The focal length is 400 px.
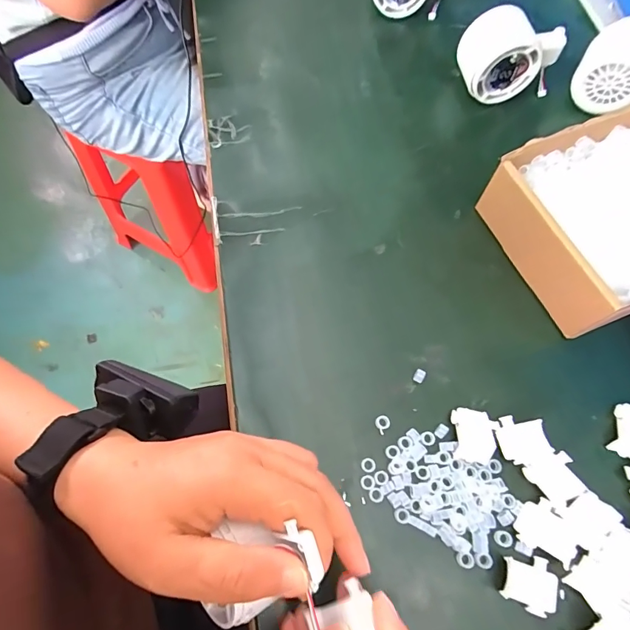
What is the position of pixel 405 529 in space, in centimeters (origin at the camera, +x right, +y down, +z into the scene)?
(5.5, 13.3, 25.1)

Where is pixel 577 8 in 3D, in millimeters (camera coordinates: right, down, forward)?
(280, -328, 466)

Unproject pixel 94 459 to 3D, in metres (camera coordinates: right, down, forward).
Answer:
(-0.116, 0.076, 0.202)

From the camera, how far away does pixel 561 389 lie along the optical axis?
11.59 inches

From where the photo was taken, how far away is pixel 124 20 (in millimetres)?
573

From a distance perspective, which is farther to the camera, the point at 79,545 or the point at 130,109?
the point at 130,109

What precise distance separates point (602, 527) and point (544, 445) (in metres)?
0.053

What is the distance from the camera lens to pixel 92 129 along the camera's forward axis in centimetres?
66.0

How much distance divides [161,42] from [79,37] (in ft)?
0.377

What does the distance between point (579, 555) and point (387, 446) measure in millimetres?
126

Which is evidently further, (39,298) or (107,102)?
(39,298)

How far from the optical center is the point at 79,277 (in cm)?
114.4

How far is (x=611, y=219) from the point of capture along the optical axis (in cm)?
33.5

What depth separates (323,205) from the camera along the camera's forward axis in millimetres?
342

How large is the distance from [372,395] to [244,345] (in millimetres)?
97

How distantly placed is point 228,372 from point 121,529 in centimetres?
12.6

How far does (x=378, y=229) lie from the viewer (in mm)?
336

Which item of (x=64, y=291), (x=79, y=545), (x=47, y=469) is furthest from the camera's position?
(x=64, y=291)

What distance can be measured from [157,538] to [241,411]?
107 mm

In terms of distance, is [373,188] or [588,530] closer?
[588,530]

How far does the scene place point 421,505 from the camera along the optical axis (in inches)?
10.02

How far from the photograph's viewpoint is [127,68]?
0.602m

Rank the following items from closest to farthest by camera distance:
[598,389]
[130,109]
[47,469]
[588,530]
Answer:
[47,469]
[588,530]
[598,389]
[130,109]
